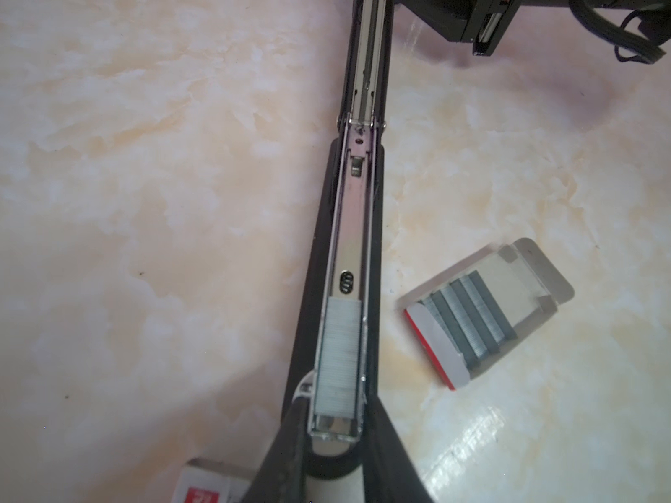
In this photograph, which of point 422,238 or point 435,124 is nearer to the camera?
point 422,238

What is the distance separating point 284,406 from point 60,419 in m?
0.08

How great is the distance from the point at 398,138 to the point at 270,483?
18.0 centimetres

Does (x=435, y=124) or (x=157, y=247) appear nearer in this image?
(x=157, y=247)

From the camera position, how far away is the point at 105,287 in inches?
4.73

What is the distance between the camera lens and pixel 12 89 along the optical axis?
15.1cm

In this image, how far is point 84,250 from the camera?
0.12 metres

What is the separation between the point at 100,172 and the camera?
0.14 metres

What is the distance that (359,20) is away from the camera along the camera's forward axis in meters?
0.16

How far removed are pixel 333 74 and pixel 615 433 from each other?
0.818 ft

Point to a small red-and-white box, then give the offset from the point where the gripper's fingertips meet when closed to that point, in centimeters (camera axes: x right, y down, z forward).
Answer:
(205, 486), offset (-4.1, 1.9, -0.4)

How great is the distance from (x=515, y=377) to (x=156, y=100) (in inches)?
9.39

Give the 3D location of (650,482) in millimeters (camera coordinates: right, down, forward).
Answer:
(142, 97, 127)

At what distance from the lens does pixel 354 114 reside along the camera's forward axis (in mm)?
143

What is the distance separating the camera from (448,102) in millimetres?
212

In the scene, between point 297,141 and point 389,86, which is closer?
point 297,141

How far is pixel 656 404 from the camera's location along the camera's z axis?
143 millimetres

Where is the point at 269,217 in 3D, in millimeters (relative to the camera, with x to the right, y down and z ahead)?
(-35, -16, 147)
